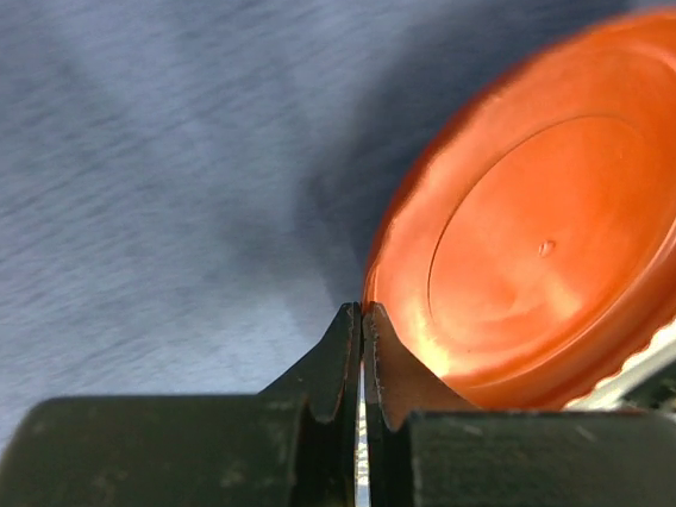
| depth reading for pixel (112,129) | 106 mm |
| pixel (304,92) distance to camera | 118 mm |
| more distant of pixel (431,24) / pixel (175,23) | pixel (431,24) |
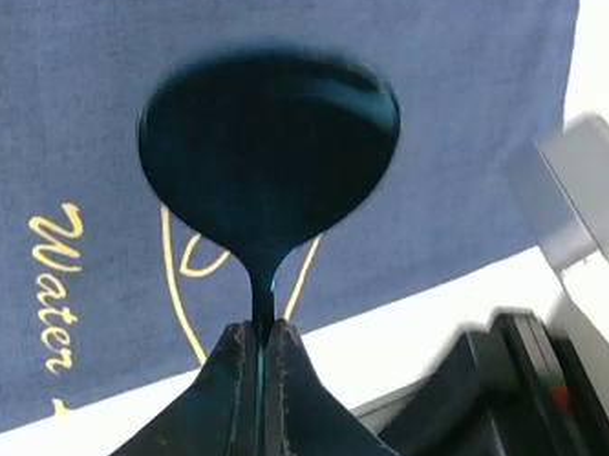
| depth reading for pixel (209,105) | 122 mm |
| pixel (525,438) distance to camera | 172 mm |
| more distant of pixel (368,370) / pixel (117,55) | pixel (368,370) |
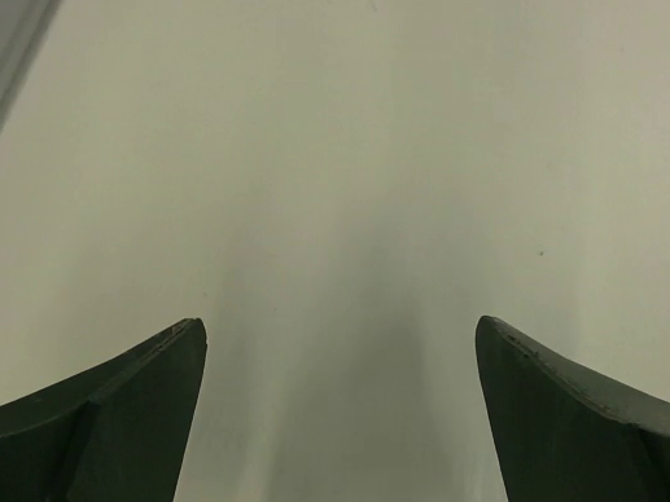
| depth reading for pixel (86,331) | 213 mm |
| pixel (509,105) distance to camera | 226 mm |
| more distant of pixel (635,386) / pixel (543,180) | pixel (543,180) |
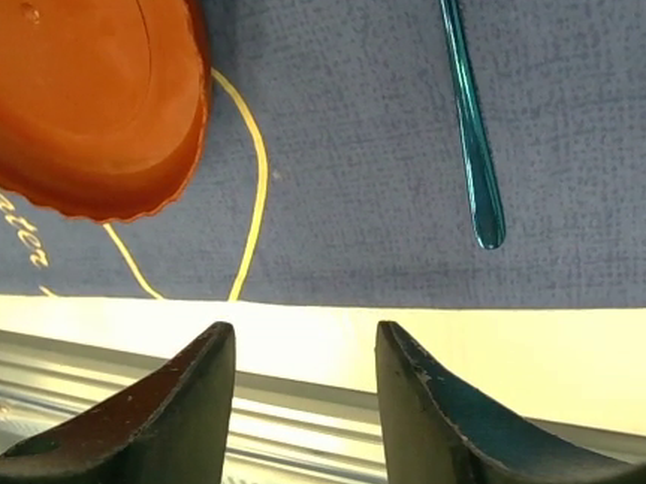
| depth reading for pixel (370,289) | 260 mm |
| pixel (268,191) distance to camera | 244 mm |
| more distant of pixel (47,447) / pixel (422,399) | pixel (422,399) |
